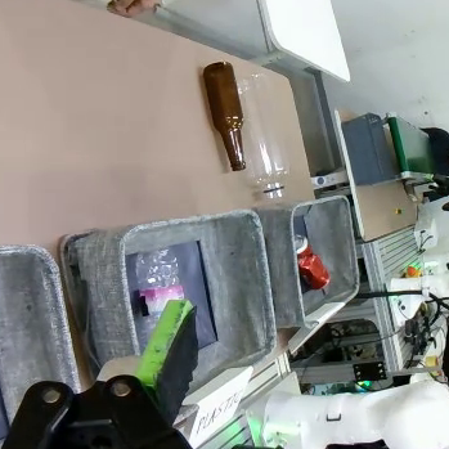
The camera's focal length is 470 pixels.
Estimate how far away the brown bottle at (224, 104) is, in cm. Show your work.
Physical size ~ 19.4 cm
Edge pixels: (216, 64), (238, 170)
Size in pixels = sqrt((238 - 216)**2 + (170 - 64)**2) = 108 px
Depth = focal length * physical size / size in pixels = 470 * 19.4 / 108 = 84.4 cm
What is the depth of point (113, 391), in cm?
9.7
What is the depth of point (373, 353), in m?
2.02
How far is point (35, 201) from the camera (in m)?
0.47
